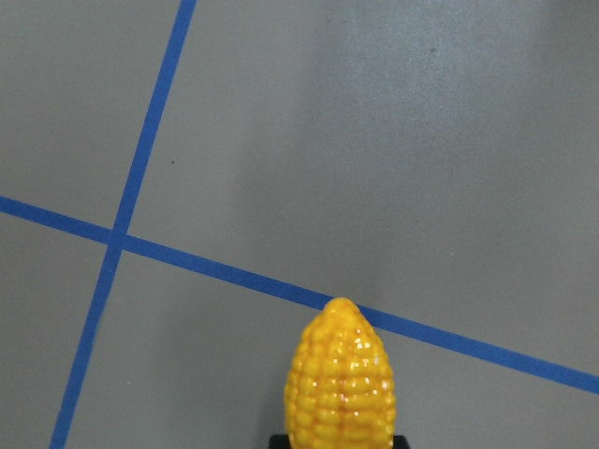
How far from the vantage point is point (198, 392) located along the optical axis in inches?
10.66

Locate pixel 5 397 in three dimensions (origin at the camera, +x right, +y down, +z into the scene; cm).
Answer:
(-19.3, 11.4, 28.2)

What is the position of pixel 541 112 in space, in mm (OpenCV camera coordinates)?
(143, -65, 255)

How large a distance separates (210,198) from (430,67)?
15.7cm

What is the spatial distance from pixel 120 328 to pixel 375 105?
0.700 feet

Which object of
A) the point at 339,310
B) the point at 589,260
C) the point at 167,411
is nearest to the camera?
the point at 339,310

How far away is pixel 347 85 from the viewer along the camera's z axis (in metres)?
0.265

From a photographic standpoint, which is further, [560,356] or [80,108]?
[80,108]

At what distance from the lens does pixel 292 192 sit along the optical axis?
0.877 feet

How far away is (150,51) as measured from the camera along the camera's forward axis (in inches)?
10.86

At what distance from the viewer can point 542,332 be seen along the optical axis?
0.254 m

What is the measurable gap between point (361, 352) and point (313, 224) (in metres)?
0.126

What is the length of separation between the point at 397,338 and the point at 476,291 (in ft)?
0.180

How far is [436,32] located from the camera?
260mm

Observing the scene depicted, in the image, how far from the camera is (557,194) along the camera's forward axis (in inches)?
10.00

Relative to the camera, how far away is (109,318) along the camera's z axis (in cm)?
27.6

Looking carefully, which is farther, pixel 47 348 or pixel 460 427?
pixel 47 348

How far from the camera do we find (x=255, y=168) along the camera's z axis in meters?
0.269

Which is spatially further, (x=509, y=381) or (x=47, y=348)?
(x=47, y=348)

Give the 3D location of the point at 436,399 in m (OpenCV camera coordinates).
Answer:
(0.082, 0.106, 0.259)

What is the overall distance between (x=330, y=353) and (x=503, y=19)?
0.228m

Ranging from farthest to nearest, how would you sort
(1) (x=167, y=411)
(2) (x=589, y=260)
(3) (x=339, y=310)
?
1. (1) (x=167, y=411)
2. (2) (x=589, y=260)
3. (3) (x=339, y=310)

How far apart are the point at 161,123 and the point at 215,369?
0.159 metres
